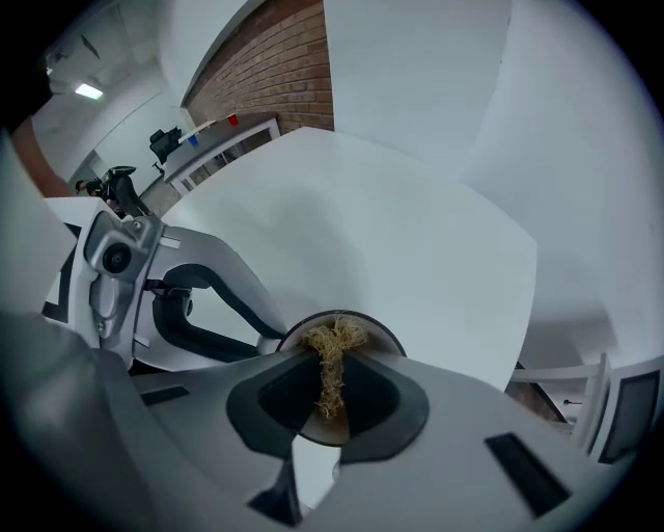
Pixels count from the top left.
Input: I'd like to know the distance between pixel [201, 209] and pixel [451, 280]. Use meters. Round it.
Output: Roughly 0.52 m.
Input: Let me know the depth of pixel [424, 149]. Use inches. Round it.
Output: Roughly 12 in.
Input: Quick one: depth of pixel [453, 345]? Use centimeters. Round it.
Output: Roughly 15 cm.
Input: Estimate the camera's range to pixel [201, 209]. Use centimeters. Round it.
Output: Roughly 30 cm.
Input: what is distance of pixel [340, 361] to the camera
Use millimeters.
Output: Roughly 96 mm.
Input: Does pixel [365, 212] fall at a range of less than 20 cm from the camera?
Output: No.
